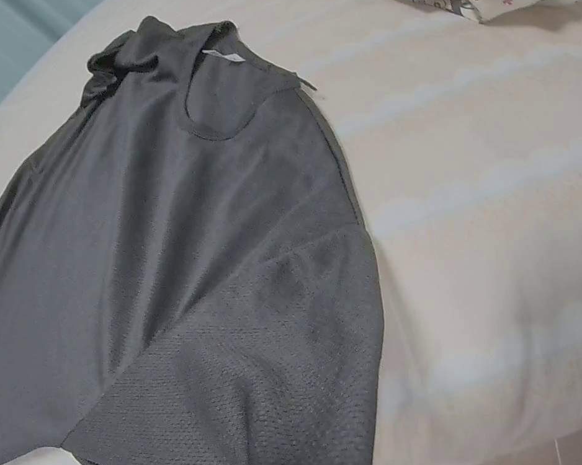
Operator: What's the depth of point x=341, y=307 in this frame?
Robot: Roughly 13.2 cm from the viewpoint.
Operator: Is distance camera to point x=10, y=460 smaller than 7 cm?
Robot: nope
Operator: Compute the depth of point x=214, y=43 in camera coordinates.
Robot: It's about 31.5 cm away.
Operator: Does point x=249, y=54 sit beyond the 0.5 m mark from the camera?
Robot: nope
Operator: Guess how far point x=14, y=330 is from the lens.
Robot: That's 23.5 cm.
